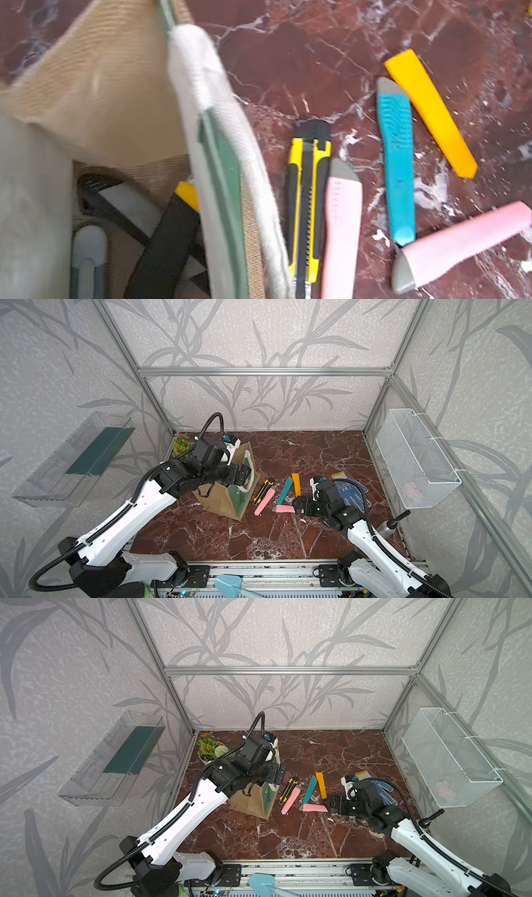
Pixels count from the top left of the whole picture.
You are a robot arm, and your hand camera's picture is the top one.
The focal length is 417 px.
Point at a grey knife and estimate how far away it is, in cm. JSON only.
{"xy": [89, 291], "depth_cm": 34.0}
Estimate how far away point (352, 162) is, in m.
0.417
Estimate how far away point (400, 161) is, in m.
0.409
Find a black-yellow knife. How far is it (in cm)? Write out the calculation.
Pixel: (156, 266)
Endpoints: (134, 266), (177, 284)
Size in the image = √((177 − 134)² + (284 − 266)²) = 47 px
Real size ≈ 3.6 cm
Depth = focal length × real size / size in the image = 417 × 3.6 / 47 = 31.9 cm
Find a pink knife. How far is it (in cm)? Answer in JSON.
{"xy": [460, 246], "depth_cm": 38.8}
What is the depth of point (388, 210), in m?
0.398
